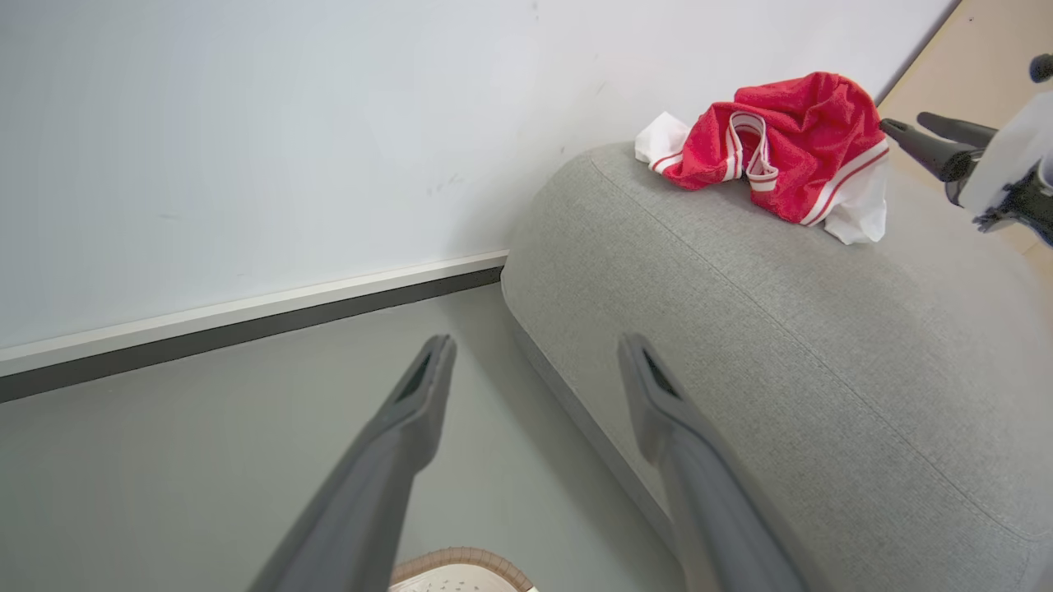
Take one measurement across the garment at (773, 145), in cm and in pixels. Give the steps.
Physical size ≈ 12.7 cm
Edge pixels: (754, 202), (796, 79)
Apparent size = √((796 - 754)² + (202 - 79)²) = 130 px
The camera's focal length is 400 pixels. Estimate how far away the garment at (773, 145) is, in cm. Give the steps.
Depth = focal length · physical size / apparent size = 400 · 12.7 / 130 = 39.1 cm
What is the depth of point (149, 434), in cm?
41.7
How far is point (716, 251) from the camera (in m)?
0.362
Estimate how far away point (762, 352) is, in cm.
32.4
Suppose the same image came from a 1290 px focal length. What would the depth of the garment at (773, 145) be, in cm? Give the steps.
Depth = focal length · physical size / apparent size = 1290 · 12.7 / 130 = 126.0 cm
